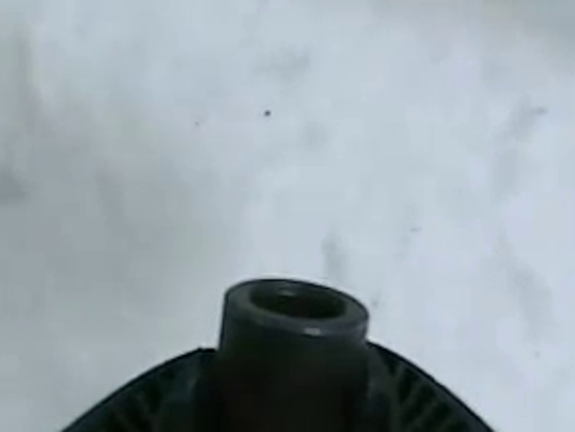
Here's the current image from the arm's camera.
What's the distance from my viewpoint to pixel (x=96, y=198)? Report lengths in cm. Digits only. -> 17.3
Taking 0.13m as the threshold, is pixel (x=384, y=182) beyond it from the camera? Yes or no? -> yes
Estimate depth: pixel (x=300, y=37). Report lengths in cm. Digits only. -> 17.4
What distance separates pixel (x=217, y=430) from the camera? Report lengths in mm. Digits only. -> 120
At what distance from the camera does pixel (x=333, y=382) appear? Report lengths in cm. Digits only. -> 11.5
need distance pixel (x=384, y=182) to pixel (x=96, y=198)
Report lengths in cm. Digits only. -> 5.4
